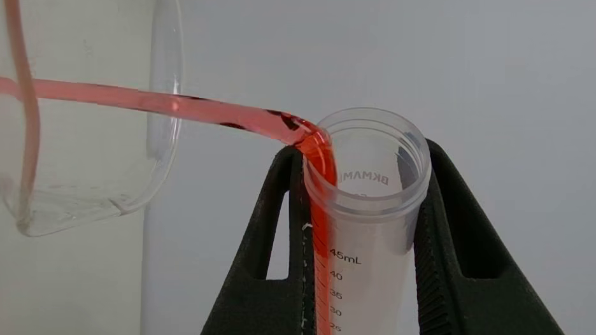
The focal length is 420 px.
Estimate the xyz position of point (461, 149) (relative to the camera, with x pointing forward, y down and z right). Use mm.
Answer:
(357, -15, 144)

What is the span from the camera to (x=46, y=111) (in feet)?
0.774

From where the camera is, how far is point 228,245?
1.193ft

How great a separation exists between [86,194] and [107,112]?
62mm

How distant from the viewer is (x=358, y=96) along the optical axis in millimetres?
366

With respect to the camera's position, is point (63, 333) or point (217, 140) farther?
point (217, 140)

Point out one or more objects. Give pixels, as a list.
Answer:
- beaker [67, 146]
- clear test tube [360, 235]

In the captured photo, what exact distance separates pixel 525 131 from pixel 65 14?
358 mm

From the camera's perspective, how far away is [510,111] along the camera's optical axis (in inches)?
14.03

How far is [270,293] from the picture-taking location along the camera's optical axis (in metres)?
0.110

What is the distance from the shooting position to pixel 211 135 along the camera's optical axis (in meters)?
0.372

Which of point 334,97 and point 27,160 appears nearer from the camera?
point 27,160

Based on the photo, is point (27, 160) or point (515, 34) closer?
point (27, 160)

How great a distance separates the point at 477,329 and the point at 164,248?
0.315 m

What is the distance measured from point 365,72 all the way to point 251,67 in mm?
101

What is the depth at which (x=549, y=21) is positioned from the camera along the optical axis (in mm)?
360

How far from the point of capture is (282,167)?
163mm

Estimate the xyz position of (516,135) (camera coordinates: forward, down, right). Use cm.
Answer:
(35.4, -2.8, 19.3)
